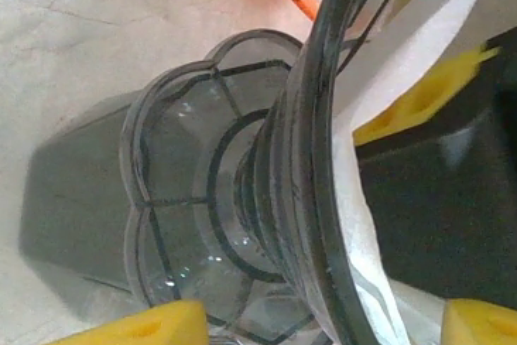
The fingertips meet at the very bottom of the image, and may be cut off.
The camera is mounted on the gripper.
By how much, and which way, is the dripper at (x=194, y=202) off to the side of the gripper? Left: 0.033 m
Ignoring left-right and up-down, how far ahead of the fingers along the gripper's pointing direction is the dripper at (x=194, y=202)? About 0.051 m
